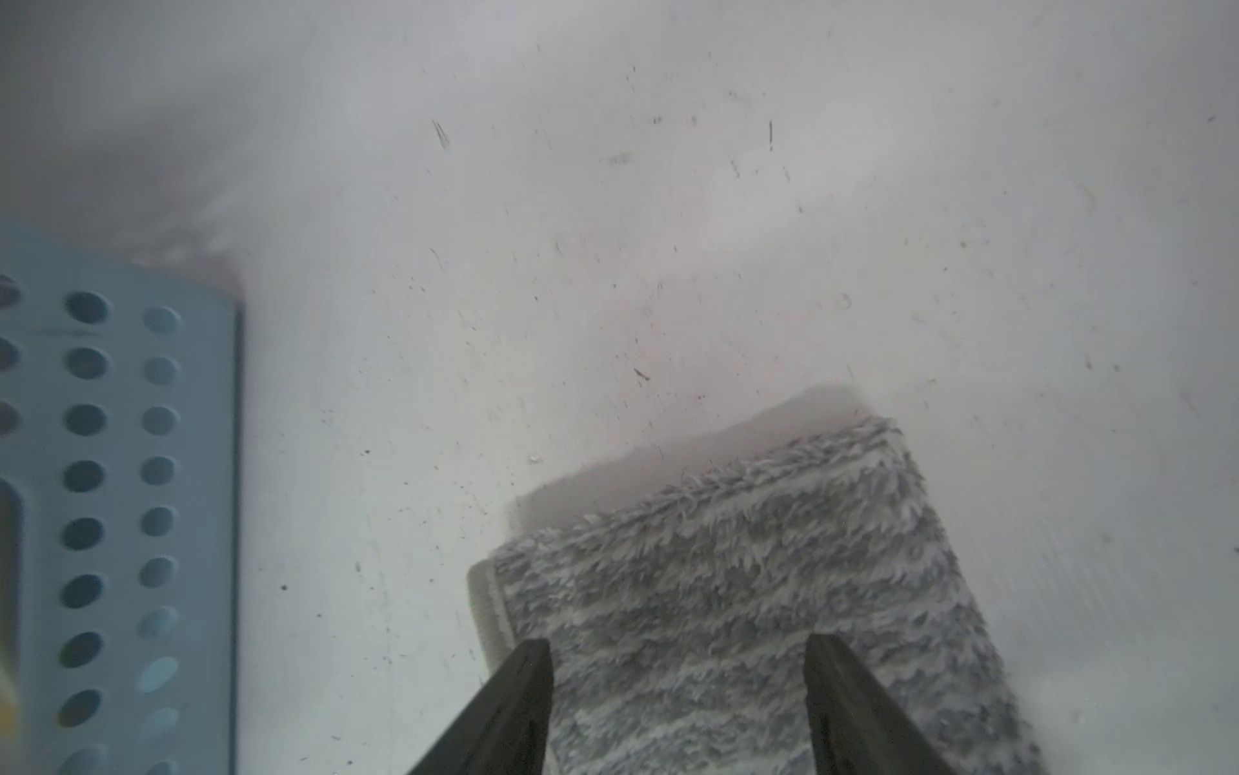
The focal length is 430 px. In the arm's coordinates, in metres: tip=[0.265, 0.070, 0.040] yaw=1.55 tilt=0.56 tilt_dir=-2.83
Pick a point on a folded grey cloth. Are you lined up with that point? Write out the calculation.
Folded grey cloth: pixel (737, 571)
Spot straight below the gripper: (658, 604)
Error right in the image ≈ 0.021 m
Error up in the image ≈ 0.009 m
Image right, in the arm's axes = (cos(yaw), sin(yaw)) = (cos(1.55), sin(1.55)) = (0.021, 1.000)
Image up, in the arm's axes = (-sin(yaw), cos(yaw)) = (-1.000, 0.021)
Move = error right × image right + error up × image up = 0.021 × (0.021, 1.000) + 0.009 × (-1.000, 0.021) = (-0.009, 0.021) m
Target = tip + move = (0.265, 0.070) + (-0.009, 0.021) = (0.256, 0.091) m
Length of the move = √((-0.009)² + 0.021²) = 0.023 m
Lined up (within 0.02 m)? 0.023 ≥ 0.02, so no
